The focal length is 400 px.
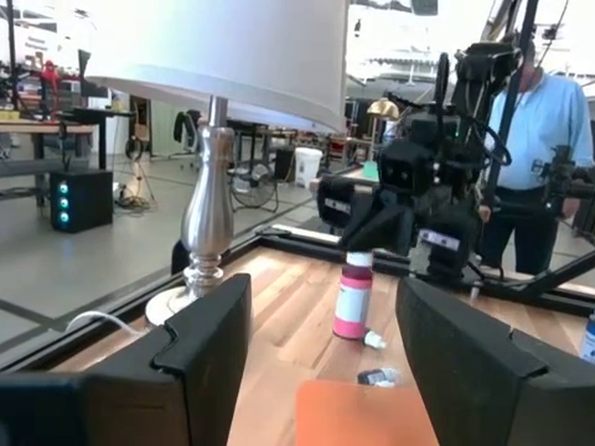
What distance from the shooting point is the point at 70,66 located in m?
4.382

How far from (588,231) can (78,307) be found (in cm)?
493.1

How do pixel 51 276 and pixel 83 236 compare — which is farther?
pixel 83 236

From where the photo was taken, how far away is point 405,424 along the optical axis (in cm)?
37.3

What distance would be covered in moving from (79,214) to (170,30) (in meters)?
3.980

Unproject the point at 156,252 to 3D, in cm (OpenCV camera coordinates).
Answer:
(-123.0, 25.5, 349.7)

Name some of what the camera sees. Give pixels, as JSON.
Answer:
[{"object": "person", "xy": [534, 124]}]

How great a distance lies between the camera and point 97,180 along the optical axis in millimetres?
3882

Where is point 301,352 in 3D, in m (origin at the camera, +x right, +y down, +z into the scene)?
(0.005, 0.154, 0.475)

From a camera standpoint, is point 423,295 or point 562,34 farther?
point 562,34

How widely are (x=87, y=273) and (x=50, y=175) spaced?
4.665 feet

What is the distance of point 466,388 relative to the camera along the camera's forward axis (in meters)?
0.074

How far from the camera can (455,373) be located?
3.04 inches

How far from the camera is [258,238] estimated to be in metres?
0.861

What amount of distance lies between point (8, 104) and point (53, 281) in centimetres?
204.1

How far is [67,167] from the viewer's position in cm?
404.1

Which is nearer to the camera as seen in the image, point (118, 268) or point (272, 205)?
point (118, 268)

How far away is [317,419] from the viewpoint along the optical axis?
1.207 feet
